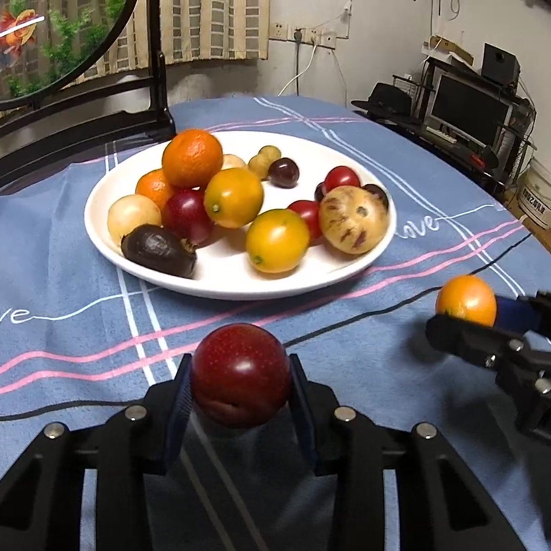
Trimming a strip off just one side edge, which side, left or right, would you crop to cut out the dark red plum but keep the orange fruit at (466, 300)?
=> left
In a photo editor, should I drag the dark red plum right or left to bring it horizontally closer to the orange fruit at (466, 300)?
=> right
